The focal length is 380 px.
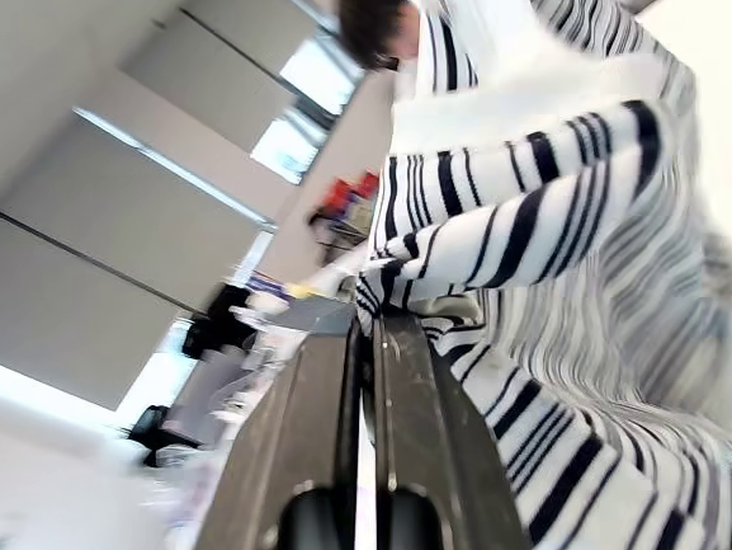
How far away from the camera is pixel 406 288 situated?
87 mm

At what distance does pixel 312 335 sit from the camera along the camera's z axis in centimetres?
7.8

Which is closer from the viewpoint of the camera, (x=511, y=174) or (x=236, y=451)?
(x=236, y=451)

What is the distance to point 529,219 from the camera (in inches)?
3.36

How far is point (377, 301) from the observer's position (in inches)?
3.40

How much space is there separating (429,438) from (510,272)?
48 millimetres

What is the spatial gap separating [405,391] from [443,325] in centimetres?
4.5

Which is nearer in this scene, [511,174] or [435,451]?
[435,451]

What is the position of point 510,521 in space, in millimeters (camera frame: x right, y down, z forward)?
(19, 33, 49)

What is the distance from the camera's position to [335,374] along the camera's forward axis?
6.8cm

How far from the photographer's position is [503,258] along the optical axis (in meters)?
0.087

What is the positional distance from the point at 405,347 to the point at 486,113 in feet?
0.259

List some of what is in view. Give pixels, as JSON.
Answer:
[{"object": "T-shirt", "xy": [567, 264]}]

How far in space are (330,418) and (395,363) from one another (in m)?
0.015

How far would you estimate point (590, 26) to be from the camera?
0.181m

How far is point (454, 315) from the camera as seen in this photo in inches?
4.16

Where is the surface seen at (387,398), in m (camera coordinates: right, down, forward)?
(0.004, 0.020, 0.062)
